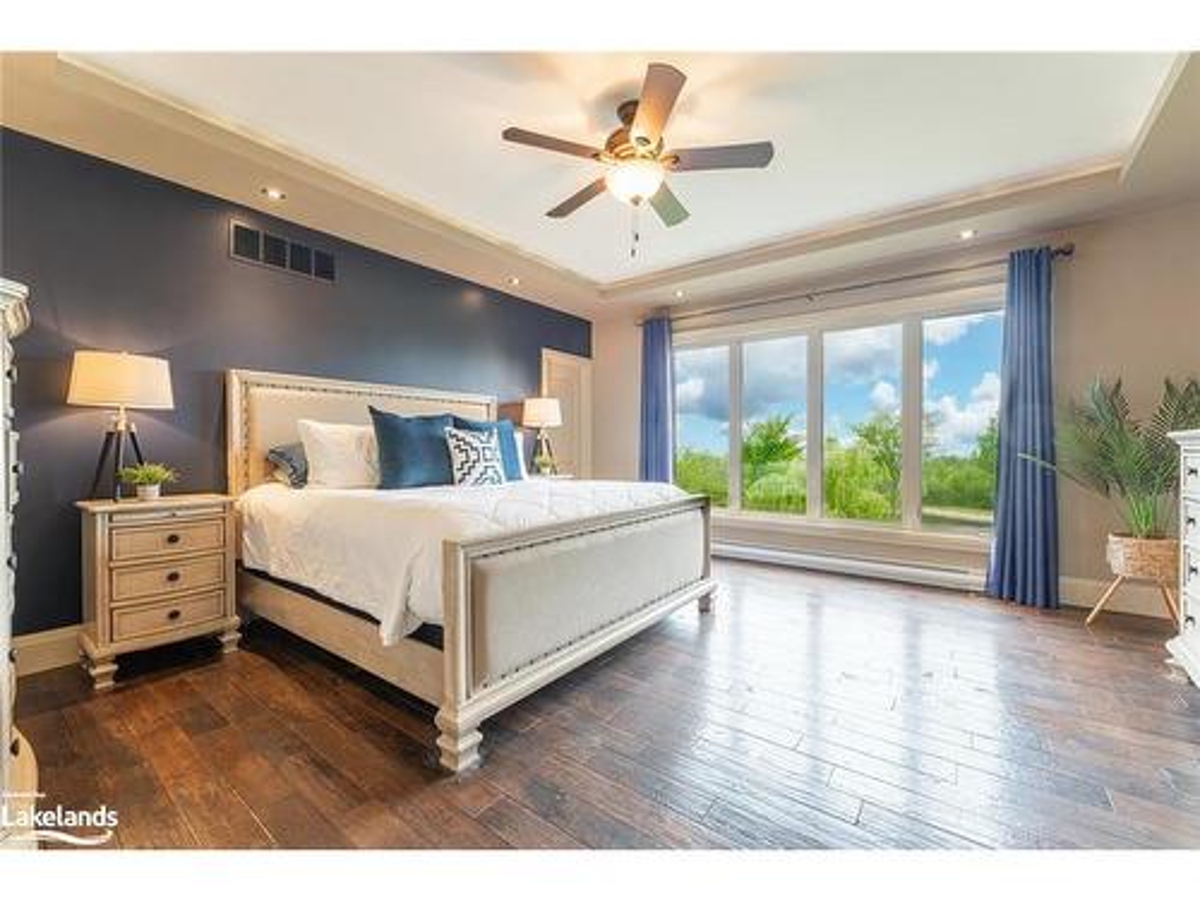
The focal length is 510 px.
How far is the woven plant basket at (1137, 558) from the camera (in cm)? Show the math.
Opposite edges: (1105, 556), (1178, 561)
Actual size ~ 39.4 cm
Size in pixels = sqrt((1178 - 1105)**2 + (561 - 556)**2) = 73 px
Distance = focal length * actual size / size in pixels = 510 * 39.4 / 73 = 275.3 cm
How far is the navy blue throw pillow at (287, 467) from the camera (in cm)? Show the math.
Opposite edges: (296, 441), (296, 487)
Actual size ~ 27.1 cm
Size in pixels = 487 - 441 = 46 px
Distance = focal length * actual size / size in pixels = 510 * 27.1 / 46 = 300.5 cm
